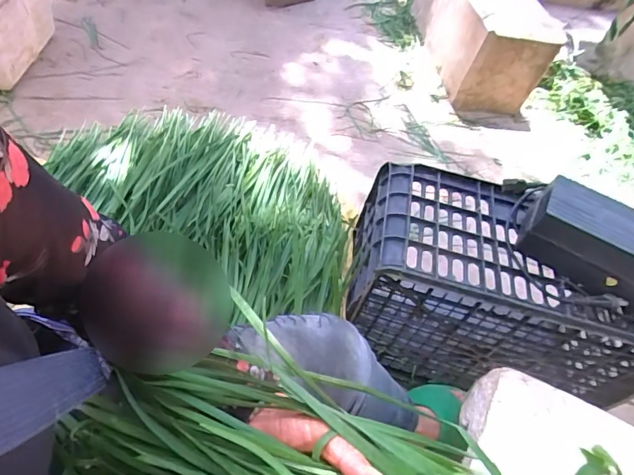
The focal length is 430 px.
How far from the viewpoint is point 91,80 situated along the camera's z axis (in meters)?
1.28

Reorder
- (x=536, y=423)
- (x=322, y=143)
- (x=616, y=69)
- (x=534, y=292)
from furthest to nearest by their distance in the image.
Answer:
(x=616, y=69) → (x=322, y=143) → (x=534, y=292) → (x=536, y=423)

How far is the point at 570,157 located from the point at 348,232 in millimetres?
1005

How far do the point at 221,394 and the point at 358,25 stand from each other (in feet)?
6.11

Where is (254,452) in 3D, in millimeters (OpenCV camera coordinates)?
(-47, 156, 311)

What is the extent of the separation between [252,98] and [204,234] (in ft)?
2.38

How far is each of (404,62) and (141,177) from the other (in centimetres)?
125.6

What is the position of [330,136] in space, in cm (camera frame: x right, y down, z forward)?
(3.4, -32.0, 136.3)

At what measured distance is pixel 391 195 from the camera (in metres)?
0.76

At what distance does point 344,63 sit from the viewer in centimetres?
164.0

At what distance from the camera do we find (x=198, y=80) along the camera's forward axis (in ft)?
4.55

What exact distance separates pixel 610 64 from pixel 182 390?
88.15 inches

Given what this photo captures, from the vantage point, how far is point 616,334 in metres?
0.64

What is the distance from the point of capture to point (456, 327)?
2.367ft

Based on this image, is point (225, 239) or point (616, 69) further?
point (616, 69)

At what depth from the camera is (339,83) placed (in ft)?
5.00

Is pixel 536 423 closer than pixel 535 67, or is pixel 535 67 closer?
pixel 536 423

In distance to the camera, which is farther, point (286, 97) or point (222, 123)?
point (286, 97)

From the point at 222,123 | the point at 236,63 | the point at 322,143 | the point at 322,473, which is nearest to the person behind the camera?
the point at 322,473

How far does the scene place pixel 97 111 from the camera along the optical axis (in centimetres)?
121.3

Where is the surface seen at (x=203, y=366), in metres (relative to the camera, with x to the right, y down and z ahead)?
(-0.092, 0.103, 0.339)

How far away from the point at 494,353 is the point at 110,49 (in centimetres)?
145.8

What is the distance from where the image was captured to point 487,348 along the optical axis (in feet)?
2.43
